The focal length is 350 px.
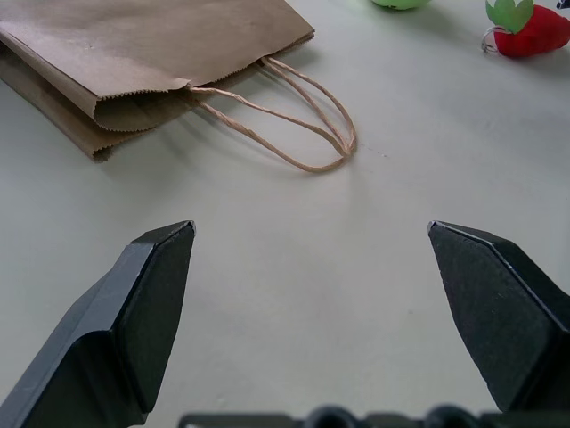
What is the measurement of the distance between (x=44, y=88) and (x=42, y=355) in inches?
7.16

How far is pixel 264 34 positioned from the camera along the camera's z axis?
24.4cm

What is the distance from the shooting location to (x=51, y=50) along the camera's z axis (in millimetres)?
175

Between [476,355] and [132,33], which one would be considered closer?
[476,355]

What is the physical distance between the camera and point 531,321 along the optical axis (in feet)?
0.209

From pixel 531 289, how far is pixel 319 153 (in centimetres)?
15.2

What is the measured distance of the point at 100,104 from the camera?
17.6 centimetres

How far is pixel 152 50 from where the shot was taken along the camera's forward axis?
7.89 inches

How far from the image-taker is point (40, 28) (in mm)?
185

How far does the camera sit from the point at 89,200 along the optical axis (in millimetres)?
160

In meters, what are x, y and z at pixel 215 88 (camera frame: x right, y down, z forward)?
(-0.040, -0.075, 0.208)

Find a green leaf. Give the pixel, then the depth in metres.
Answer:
(508, 13), 0.303 metres

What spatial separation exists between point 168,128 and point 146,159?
2.5 cm

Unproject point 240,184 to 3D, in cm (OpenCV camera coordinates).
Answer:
(-2.3, -1.6, 18.2)

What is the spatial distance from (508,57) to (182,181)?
317 mm

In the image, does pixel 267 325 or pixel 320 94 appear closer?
pixel 267 325

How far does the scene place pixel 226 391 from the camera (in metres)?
0.123

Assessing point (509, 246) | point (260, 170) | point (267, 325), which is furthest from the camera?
point (260, 170)
